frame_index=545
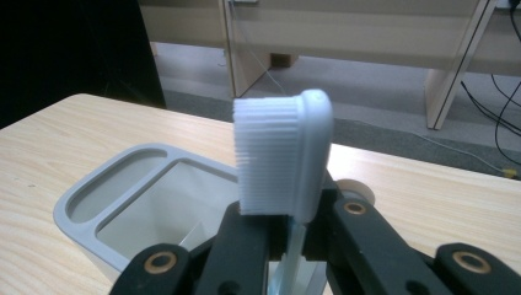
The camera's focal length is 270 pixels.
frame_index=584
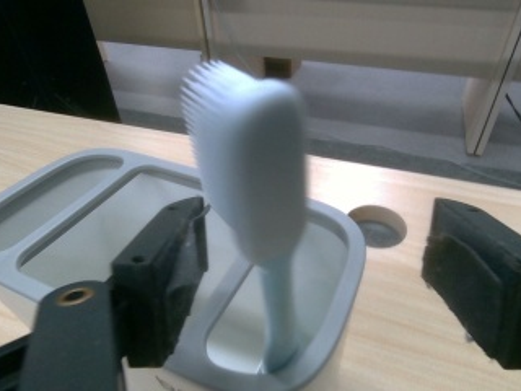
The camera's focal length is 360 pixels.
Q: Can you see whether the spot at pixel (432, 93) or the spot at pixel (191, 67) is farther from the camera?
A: The spot at pixel (191, 67).
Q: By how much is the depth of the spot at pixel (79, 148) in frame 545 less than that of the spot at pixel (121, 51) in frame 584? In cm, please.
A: 241.3 cm.
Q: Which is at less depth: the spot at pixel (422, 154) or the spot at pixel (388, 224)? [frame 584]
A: The spot at pixel (388, 224).
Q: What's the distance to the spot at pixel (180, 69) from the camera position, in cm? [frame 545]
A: Approx. 236.7 cm.
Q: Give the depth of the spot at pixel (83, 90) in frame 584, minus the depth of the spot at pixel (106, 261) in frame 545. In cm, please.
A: 122.0 cm.
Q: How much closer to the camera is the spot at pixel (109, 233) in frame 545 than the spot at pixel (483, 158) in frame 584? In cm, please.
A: 132.7 cm.
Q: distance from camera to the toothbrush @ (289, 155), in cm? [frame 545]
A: Approx. 6.0 cm.
